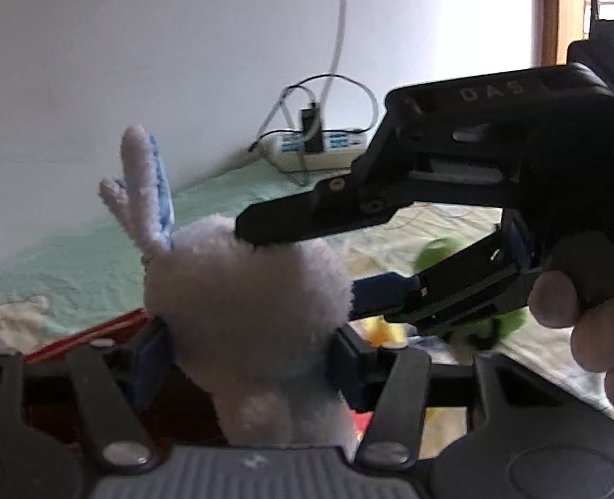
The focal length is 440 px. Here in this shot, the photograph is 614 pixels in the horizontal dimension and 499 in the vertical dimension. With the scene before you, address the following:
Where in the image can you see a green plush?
(440, 253)

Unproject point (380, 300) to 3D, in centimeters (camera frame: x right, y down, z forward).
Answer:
(3.1, 2.2, 18.5)

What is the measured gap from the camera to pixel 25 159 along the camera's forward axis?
0.529 metres

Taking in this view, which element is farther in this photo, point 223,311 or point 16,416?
point 223,311

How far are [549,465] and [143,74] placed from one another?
663 millimetres

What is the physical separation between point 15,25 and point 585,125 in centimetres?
62.5

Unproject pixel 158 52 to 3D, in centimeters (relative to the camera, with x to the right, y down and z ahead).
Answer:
(-21.6, -29.1, 58.0)

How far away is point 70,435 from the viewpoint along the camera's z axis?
0.970ft

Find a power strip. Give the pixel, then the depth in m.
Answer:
(319, 160), 0.703 m

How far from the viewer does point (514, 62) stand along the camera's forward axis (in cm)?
113.2

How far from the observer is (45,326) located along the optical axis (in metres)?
0.465

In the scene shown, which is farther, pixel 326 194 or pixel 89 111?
pixel 89 111

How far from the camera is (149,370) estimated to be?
10.7cm

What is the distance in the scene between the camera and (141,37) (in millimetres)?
552

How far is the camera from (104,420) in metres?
0.067

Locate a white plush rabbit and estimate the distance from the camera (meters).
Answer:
(245, 286), 0.125 meters

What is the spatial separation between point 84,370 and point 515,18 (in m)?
1.361

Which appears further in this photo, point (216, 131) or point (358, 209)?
point (216, 131)

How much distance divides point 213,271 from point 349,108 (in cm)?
78.5

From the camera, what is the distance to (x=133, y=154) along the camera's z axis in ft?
0.412

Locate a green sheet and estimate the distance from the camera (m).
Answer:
(102,262), 0.566 m
